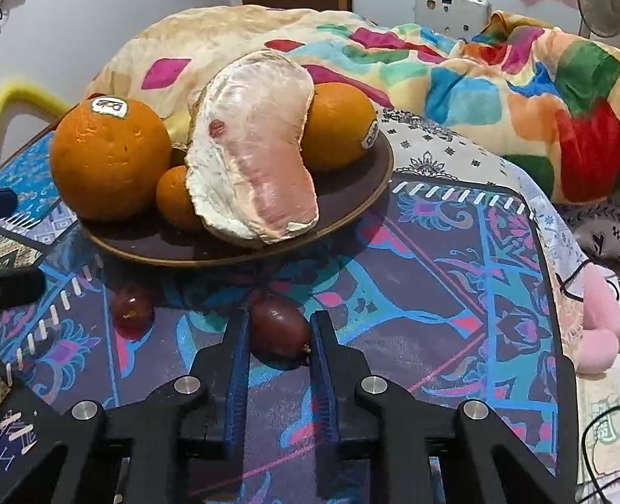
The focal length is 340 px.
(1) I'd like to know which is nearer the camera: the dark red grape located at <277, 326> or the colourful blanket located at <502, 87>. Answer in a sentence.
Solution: In the comparison between the dark red grape located at <277, 326> and the colourful blanket located at <502, 87>, the closer to the camera is the dark red grape.
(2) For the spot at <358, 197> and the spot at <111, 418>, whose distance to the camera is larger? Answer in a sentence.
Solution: Of the spot at <358, 197> and the spot at <111, 418>, the one farther from the camera is the spot at <358, 197>.
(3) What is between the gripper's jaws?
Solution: A dark red grape
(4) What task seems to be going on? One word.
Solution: Grasping
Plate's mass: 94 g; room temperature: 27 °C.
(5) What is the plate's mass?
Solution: The plate's mass is 94 g.
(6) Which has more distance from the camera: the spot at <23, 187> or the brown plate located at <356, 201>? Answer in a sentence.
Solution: Between the brown plate located at <356, 201> and the spot at <23, 187>, the one lying at greater depth is the spot at <23, 187>.
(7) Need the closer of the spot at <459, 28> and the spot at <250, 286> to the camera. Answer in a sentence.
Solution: Of the spot at <459, 28> and the spot at <250, 286>, the camera is closer to the spot at <250, 286>.
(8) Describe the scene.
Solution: A dark plate of citrus fruit, including a peeled piece with pink flesh, sits on a patterned purple and blue surface. Two dark red grapes lie in front of it, one of them between black gripper jaws. A colourful blanket is bunched up in the background.
